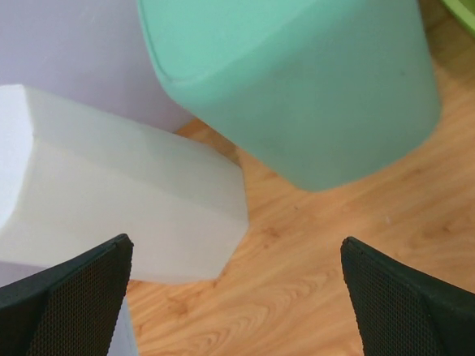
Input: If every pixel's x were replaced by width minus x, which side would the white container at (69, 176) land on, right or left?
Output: right
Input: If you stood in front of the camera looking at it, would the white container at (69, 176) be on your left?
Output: no
